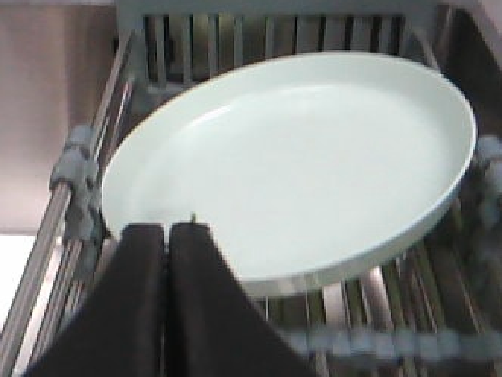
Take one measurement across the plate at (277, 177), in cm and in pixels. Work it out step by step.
True size ≈ 17.5 cm
Edge pixels: (110, 229), (474, 118)
Size in the image = √((474 − 110)² + (229 − 118)²) = 381 px
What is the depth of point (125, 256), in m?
0.104
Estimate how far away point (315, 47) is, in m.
0.477
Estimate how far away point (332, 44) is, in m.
0.475
